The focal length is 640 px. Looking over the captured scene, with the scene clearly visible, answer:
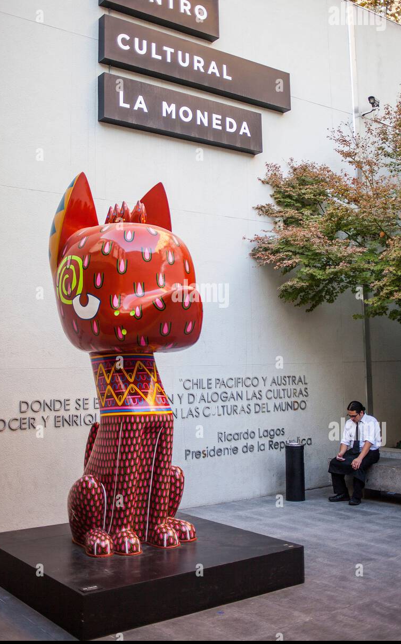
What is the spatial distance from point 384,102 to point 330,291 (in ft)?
13.4

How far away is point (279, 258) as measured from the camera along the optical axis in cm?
875

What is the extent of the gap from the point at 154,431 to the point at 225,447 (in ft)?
12.4

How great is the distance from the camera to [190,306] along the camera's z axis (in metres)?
4.66

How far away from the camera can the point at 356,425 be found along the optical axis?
8.20m

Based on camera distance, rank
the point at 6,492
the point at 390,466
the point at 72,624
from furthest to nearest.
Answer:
the point at 390,466 > the point at 6,492 > the point at 72,624

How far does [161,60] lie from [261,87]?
1.72 m

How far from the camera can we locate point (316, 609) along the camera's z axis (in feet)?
14.4

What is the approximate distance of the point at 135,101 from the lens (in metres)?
7.79

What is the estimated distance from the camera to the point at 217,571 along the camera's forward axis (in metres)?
4.34

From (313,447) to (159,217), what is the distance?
5.34 m

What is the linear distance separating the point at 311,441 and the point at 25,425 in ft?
14.4

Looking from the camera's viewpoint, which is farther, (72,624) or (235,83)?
(235,83)

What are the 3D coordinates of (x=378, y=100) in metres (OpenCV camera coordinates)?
(3.05, -3.79, 10.90)

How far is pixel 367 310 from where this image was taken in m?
9.34

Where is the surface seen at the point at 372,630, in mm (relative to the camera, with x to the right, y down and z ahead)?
(1077, 1933, 4003)

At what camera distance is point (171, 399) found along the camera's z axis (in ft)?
26.0

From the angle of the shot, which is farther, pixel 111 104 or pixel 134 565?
pixel 111 104

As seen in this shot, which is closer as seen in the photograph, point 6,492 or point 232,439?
point 6,492

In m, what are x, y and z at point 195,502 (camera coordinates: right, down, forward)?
(-0.07, 2.26, 8.03)

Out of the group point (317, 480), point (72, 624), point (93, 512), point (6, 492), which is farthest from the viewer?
point (317, 480)

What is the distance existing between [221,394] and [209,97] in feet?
13.3

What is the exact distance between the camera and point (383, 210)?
8462 mm
